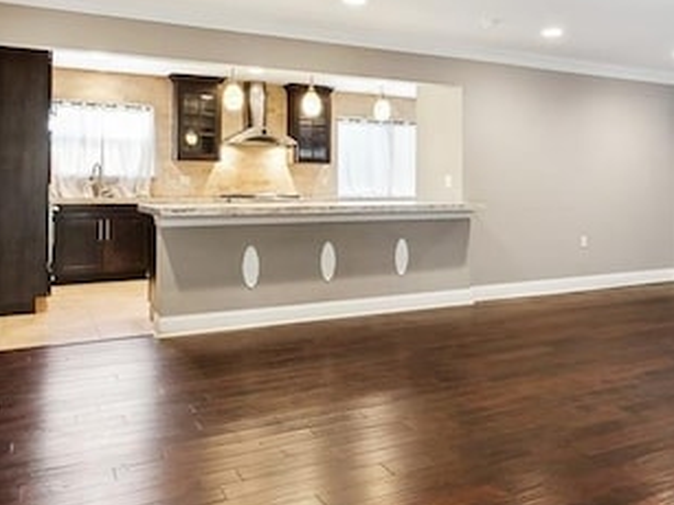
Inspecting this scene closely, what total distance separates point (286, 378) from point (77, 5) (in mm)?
3187

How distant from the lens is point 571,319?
5.64 meters

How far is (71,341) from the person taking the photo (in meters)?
5.38

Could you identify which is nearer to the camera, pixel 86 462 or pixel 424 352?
pixel 86 462

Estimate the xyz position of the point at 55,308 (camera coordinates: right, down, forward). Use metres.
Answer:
(-2.60, 0.49, 6.80)

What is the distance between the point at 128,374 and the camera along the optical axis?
14.5 ft

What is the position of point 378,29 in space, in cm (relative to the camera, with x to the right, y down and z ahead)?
(38, -201, 571)

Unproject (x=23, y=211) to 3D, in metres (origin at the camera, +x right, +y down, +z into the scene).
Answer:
(-2.69, -0.40, 6.22)

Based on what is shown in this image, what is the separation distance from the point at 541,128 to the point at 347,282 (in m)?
2.73

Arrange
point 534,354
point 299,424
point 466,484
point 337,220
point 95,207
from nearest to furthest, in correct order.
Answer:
1. point 466,484
2. point 299,424
3. point 534,354
4. point 337,220
5. point 95,207

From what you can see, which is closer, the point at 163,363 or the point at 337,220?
the point at 163,363

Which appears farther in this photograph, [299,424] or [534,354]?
[534,354]

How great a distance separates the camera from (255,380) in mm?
4169

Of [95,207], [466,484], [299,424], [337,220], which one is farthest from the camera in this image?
[95,207]

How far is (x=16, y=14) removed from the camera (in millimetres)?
4957

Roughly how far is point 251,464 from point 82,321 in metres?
3.62

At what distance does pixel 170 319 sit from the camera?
213 inches

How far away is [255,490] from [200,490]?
214mm

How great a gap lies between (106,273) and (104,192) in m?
1.04

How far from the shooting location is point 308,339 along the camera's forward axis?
5196mm

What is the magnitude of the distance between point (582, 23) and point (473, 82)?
1.37m

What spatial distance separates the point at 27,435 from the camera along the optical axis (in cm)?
347

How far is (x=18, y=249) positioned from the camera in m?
6.27
